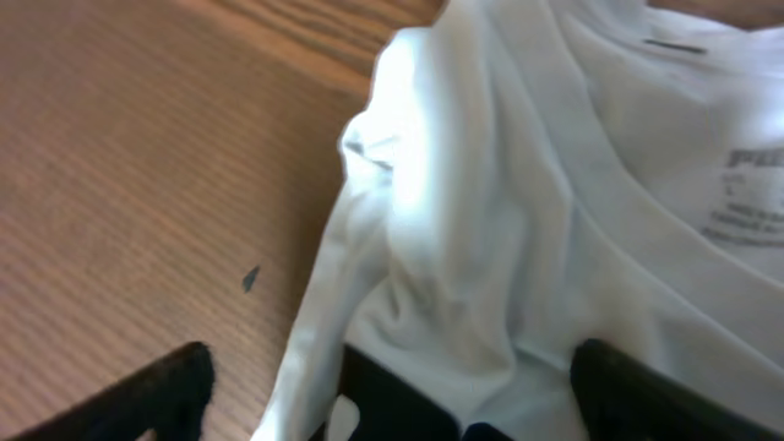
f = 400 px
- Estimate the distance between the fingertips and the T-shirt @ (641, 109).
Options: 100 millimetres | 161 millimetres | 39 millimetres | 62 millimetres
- 100 millimetres
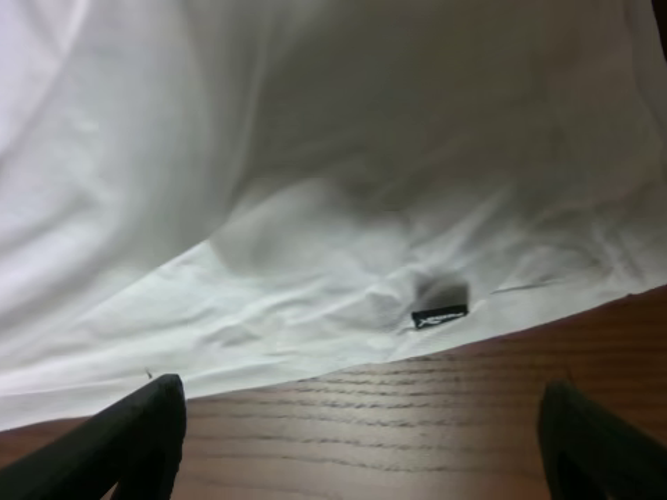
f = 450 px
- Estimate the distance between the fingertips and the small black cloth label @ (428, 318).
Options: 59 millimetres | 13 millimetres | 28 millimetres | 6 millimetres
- 59 millimetres
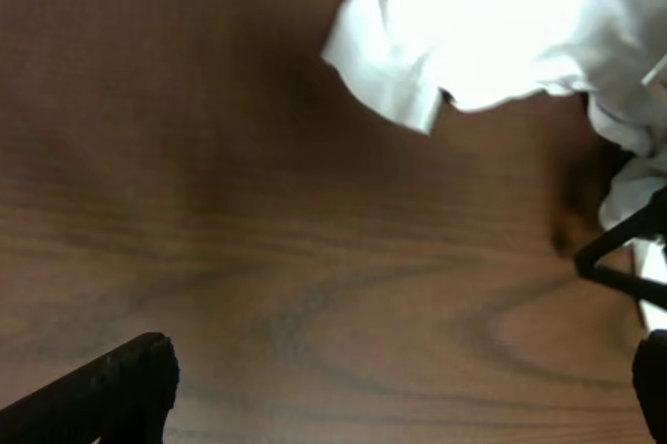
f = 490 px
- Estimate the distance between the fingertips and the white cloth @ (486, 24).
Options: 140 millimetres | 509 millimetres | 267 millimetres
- 267 millimetres
